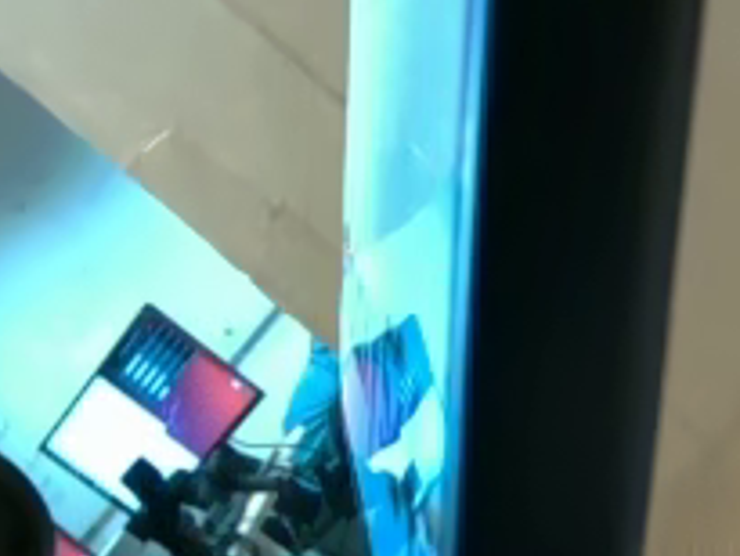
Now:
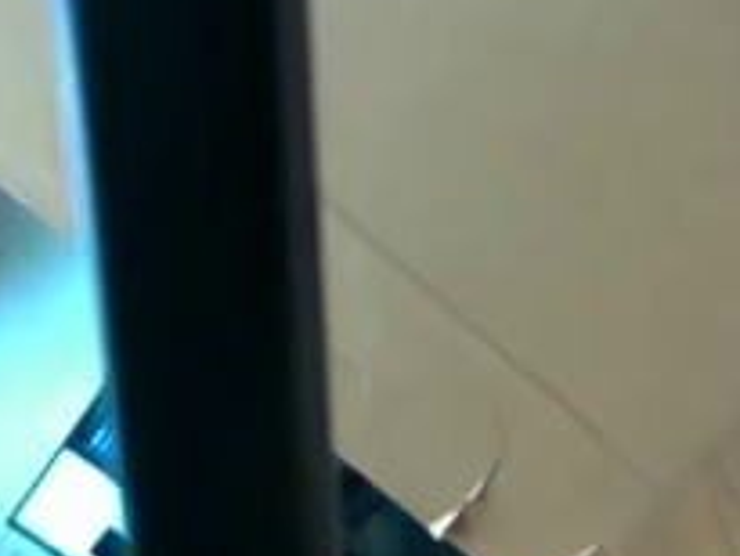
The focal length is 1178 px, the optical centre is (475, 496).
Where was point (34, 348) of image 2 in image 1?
[71, 272]
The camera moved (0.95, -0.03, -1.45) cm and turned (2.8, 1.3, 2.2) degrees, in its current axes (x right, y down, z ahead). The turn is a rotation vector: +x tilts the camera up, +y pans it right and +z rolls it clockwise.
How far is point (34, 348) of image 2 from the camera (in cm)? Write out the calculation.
In image 1: (71, 272)
Lens distortion: small
With the camera's turn undone = (71, 272) rotated by (-2.8, -1.3, -2.2) degrees = (37, 346)
Disparity in x = 37 − 34 = 3 px, too small to triangulate
Depth ≈ 420.5 cm
